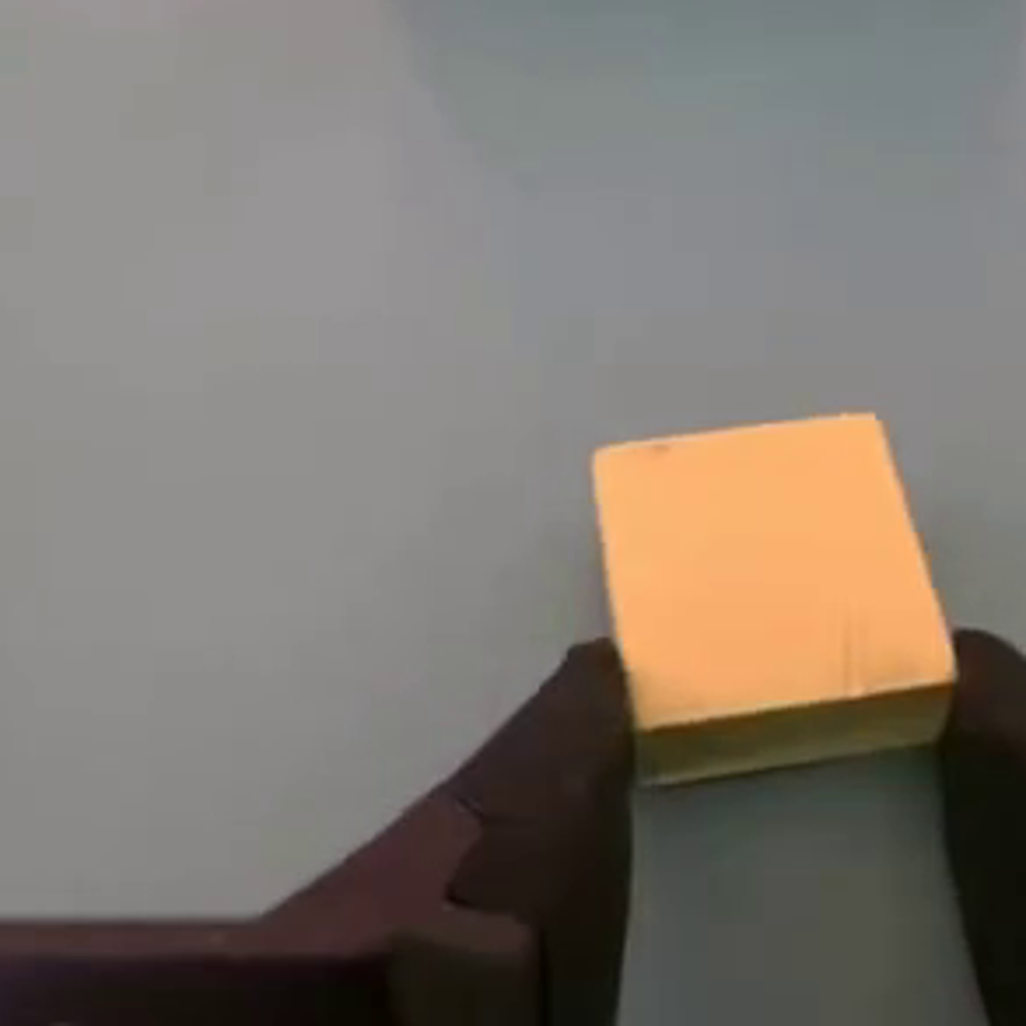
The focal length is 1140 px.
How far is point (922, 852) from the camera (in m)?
0.101
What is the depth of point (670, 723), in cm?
9.8
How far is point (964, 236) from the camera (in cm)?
14.3
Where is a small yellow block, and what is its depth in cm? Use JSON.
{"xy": [761, 593], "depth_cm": 10.4}
